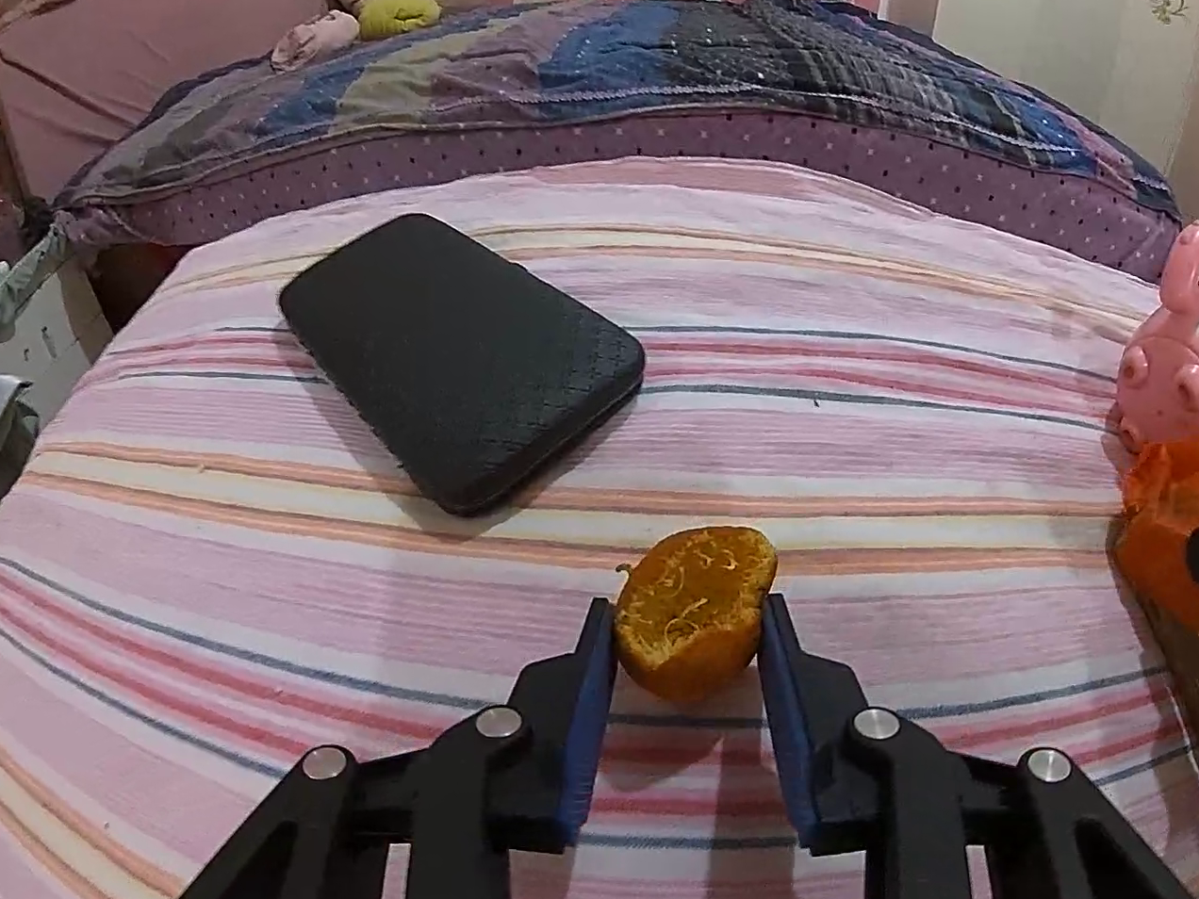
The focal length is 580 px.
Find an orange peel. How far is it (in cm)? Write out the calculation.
Pixel: (693, 613)
Opposite edges: (620, 593), (760, 626)
Size in pixels = sqrt((760 - 620)**2 + (626 - 593)**2) = 144 px
True size ~ 2.8 cm
Distance = focal length * true size / size in pixels = 580 * 2.8 / 144 = 11.3 cm
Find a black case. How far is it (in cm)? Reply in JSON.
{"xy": [459, 373], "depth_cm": 16.8}
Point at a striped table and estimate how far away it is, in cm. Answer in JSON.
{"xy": [874, 401], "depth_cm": 18.3}
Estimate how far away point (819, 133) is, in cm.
58.9
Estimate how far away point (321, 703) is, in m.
0.11
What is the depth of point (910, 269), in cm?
22.8
